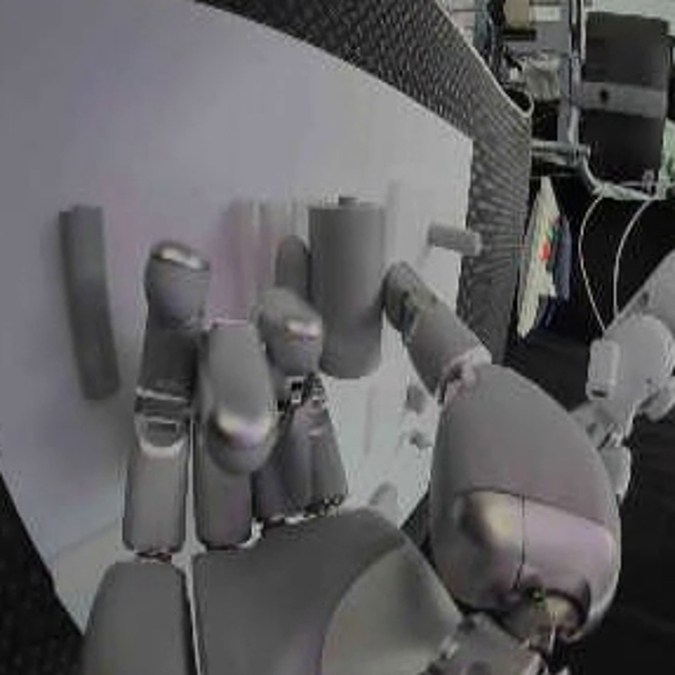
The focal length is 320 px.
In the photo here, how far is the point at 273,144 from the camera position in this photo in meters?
0.13

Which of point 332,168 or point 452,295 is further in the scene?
point 452,295

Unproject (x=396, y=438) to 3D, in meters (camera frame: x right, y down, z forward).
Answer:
(0.057, 0.079, 0.294)

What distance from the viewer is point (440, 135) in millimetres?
238

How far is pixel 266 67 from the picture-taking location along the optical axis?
0.386ft

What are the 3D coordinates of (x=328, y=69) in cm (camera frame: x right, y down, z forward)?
(-0.6, -11.2, 14.1)

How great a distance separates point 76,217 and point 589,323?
2.29m

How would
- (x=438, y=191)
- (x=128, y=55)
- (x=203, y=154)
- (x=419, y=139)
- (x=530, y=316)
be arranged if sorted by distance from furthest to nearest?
(x=530, y=316) > (x=438, y=191) > (x=419, y=139) > (x=203, y=154) > (x=128, y=55)

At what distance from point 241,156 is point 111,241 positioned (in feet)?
0.20

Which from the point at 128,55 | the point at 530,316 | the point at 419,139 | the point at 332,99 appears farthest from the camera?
the point at 530,316

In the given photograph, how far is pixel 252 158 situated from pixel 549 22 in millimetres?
2893

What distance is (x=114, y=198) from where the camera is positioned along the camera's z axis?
0.294 feet

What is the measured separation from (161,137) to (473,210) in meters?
0.34

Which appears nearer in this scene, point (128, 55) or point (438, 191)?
point (128, 55)

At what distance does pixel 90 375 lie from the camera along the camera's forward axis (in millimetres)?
91

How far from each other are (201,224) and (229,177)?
0.065 ft

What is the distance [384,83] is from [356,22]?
37 mm

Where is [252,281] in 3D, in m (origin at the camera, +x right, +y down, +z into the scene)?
(-0.039, -0.021, 0.141)

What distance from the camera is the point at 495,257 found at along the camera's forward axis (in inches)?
17.29

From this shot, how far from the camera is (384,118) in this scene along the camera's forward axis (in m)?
0.18

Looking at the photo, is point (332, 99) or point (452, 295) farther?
point (452, 295)

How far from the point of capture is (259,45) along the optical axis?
112 millimetres

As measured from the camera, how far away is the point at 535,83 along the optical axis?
1404 mm
